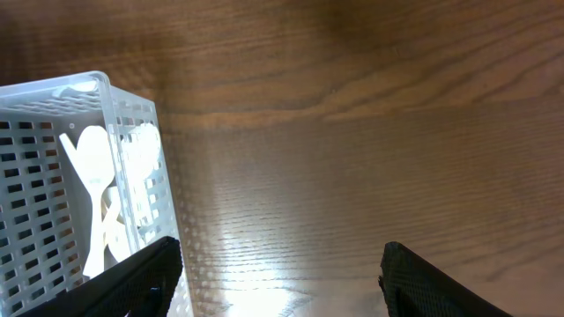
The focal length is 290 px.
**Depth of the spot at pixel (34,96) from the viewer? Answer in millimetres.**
207 millimetres

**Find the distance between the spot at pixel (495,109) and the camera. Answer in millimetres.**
269 millimetres

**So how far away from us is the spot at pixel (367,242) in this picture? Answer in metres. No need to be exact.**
0.29 metres

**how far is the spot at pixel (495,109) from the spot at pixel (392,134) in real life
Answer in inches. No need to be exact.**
4 inches

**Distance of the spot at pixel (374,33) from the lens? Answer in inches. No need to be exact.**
11 inches

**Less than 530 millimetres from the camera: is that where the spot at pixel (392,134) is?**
yes

